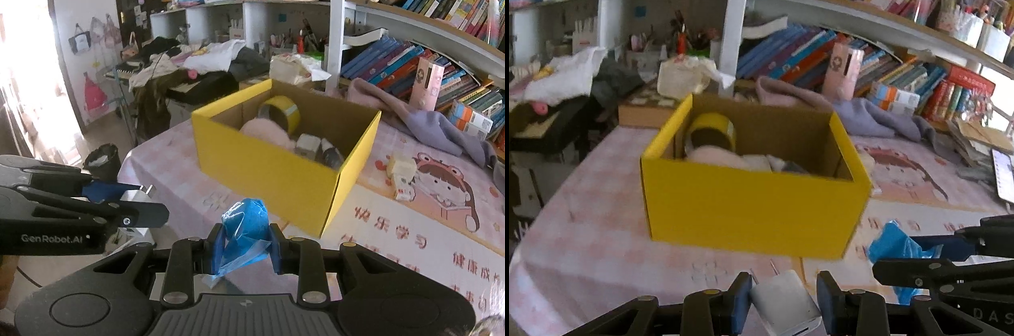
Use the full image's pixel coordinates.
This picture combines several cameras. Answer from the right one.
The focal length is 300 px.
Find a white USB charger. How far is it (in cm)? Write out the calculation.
Position in the image: (788, 305)
Edge pixels: (760, 318), (809, 294)
Span in pixels = sqrt((809 - 760)^2 + (318 - 294)^2) = 55 px
True span: about 2.4 cm
Distance = focal length * true span / span in pixels = 300 * 2.4 / 55 = 13.1 cm
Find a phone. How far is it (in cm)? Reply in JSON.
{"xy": [1004, 175], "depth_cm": 62.4}
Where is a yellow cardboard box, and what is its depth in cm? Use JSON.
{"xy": [745, 209], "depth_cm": 30.7}
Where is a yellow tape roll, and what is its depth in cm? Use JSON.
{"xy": [714, 130], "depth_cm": 41.5}
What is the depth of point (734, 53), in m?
0.671
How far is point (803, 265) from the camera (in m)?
0.352
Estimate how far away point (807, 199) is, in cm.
30.2
